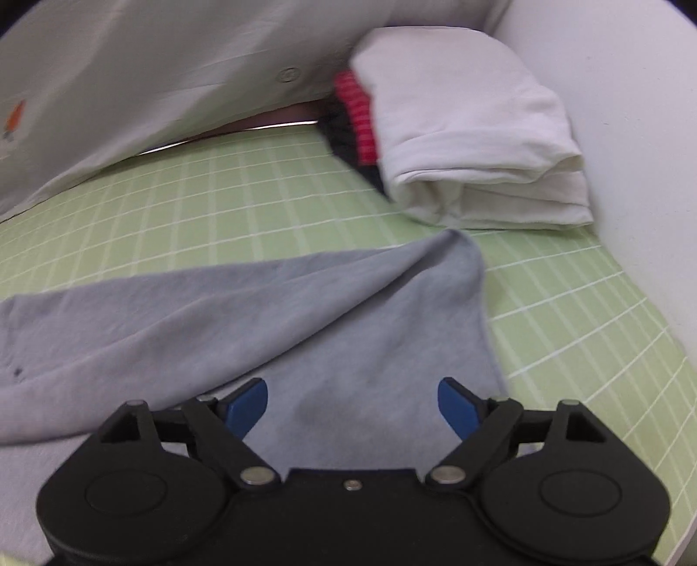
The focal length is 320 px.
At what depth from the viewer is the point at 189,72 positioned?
0.292 meters

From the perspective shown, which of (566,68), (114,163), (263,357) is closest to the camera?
(263,357)

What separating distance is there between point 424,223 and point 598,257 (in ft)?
0.749

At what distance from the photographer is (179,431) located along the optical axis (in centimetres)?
7.7

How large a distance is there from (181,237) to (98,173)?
271mm

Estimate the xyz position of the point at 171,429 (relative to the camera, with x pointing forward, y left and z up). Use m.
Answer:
(0.076, 0.052, -0.037)

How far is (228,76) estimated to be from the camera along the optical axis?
0.312 m

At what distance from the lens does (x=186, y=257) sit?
246 millimetres

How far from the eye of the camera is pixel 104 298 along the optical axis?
199mm

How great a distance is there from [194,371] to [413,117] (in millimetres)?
284

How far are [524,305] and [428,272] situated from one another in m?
0.092

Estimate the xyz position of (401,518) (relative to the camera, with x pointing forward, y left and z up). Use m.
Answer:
(0.045, -0.008, -0.036)

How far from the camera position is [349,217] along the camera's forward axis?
0.296m

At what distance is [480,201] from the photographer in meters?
0.292

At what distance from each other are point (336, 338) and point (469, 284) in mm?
103

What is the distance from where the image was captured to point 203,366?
7.09 inches

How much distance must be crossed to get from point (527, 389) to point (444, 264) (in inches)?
4.34

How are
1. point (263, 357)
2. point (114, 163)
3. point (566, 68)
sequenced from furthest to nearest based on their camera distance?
point (114, 163), point (566, 68), point (263, 357)

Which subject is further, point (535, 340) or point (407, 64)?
point (407, 64)

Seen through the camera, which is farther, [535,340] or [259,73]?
[259,73]

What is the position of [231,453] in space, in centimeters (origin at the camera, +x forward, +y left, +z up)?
(6.1, 2.7, -3.3)

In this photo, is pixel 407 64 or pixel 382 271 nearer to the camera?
pixel 382 271

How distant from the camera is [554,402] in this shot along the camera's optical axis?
7.38 inches
